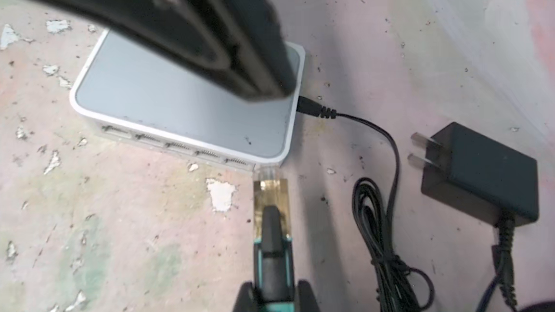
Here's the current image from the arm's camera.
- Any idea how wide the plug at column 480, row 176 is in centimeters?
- 4.0 cm
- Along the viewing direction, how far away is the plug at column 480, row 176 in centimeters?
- 16.6 cm
